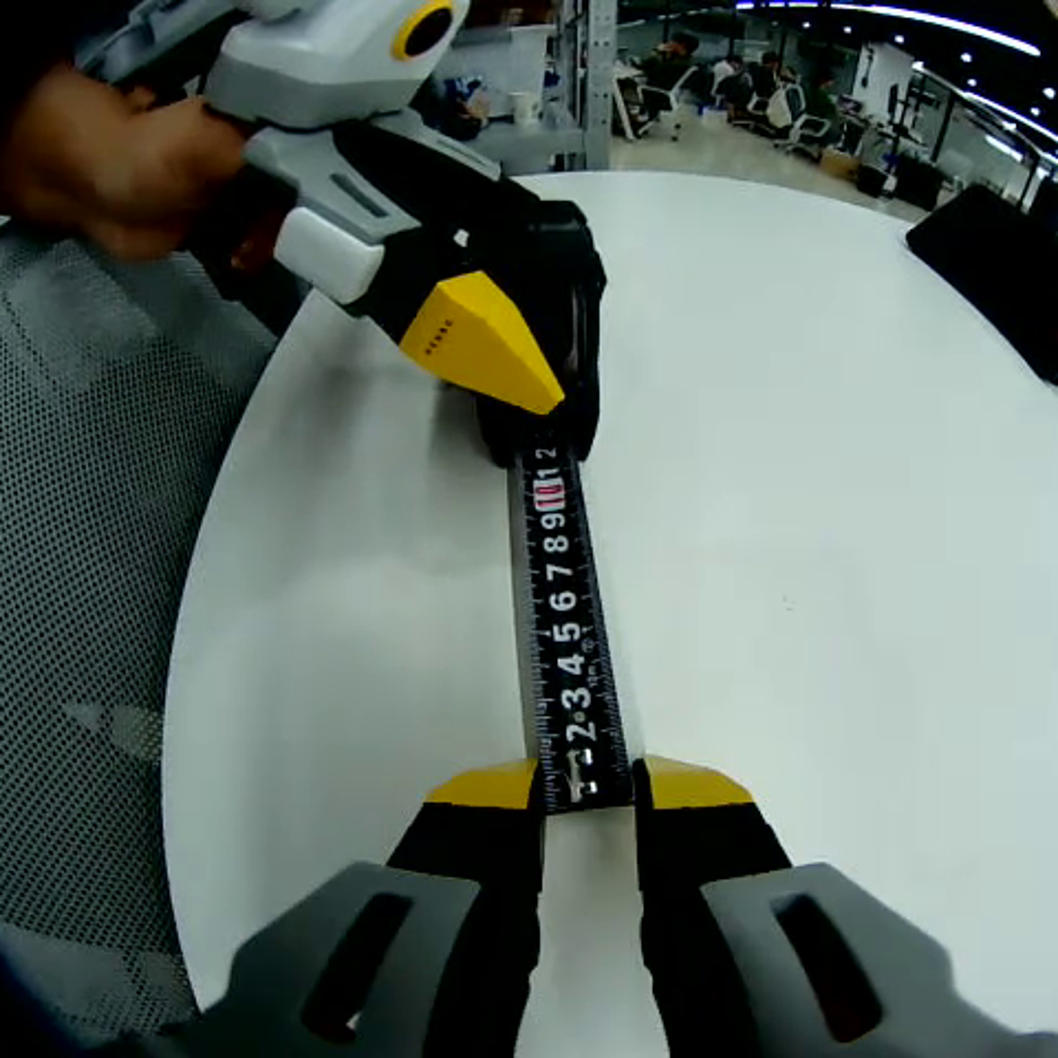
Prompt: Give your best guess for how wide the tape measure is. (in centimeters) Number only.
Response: 2.4

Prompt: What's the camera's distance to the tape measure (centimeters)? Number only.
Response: 12.4

